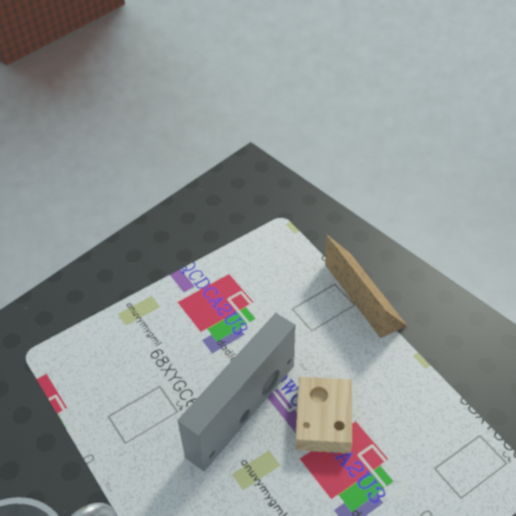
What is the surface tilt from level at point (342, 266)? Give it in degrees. 90 degrees
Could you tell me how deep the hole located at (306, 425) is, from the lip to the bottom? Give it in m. 0.003 metres
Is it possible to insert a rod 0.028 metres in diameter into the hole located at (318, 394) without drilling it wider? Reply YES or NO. NO
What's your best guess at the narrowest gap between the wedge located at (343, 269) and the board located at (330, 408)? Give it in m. 0.064 metres
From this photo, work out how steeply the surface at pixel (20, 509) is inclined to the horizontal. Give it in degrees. 90 degrees
